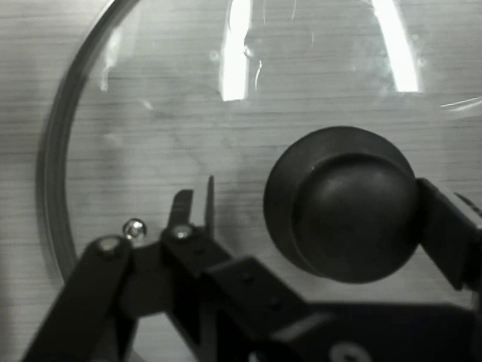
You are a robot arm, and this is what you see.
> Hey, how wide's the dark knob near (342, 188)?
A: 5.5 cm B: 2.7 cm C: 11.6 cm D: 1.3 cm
A
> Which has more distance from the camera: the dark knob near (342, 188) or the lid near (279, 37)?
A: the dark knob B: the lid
B
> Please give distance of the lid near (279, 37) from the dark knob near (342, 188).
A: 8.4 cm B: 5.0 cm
A
